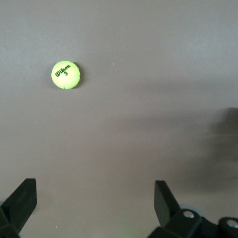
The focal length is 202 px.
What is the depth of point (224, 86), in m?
0.54
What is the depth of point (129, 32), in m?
0.51
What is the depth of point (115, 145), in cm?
57.5
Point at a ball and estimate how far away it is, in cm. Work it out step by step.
Location: (65, 75)
Edge pixels: (51, 75), (80, 75)
Span in pixels = 80 - 51 = 29 px
Real span: about 7.0 cm
Distance = focal length * real span / span in pixels = 202 * 7.0 / 29 = 48.8 cm
